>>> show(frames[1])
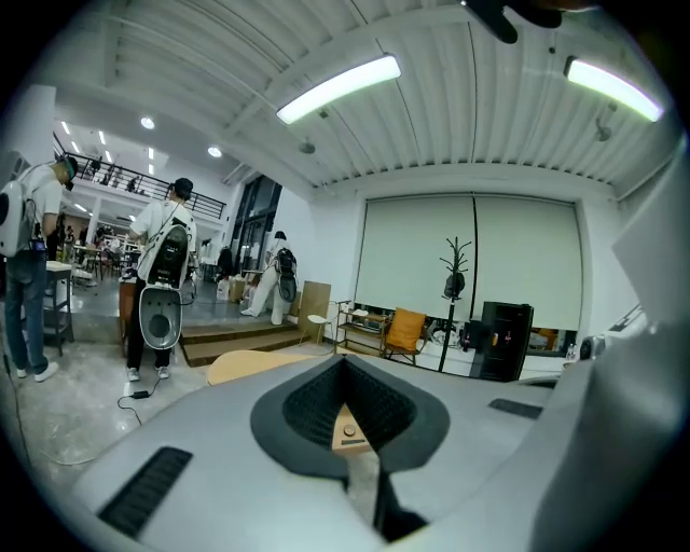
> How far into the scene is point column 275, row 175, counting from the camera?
Looks like 236 cm.
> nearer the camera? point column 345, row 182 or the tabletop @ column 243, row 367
The tabletop @ column 243, row 367 sits closer.
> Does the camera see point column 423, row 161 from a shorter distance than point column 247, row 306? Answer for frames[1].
Yes
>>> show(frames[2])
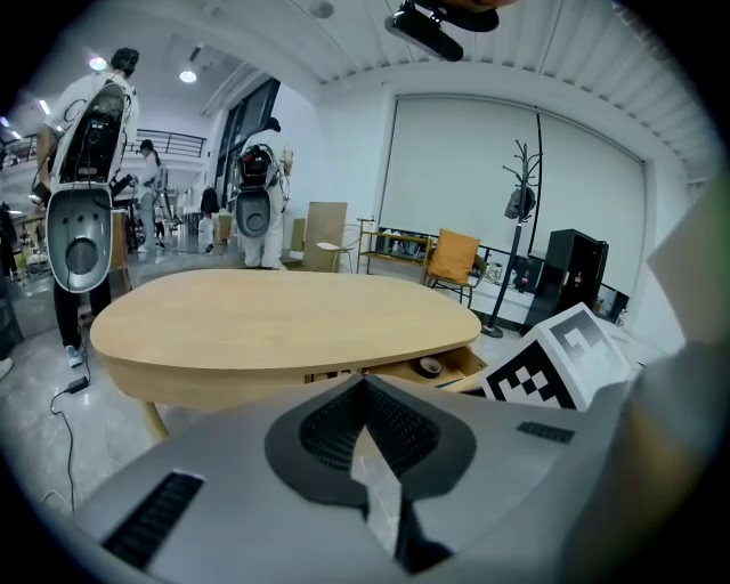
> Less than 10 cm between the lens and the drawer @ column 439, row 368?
No
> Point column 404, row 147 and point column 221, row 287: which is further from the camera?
Point column 404, row 147.
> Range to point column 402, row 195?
About 188 cm from the camera.
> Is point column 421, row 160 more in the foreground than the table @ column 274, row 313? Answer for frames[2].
No
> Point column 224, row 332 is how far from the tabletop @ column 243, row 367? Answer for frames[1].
Roughly 132 cm in a straight line.
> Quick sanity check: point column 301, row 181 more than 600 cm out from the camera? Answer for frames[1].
No
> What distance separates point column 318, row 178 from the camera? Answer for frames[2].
It's 206 cm away.
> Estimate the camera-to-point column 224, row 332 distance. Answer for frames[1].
Estimated at 176 cm.
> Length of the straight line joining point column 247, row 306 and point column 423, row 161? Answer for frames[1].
Close to 397 cm.
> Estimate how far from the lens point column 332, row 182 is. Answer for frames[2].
Its depth is about 200 cm.
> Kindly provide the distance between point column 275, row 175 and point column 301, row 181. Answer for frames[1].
Roughly 59 cm in a straight line.
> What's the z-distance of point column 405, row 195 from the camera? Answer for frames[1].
Approximately 249 cm.
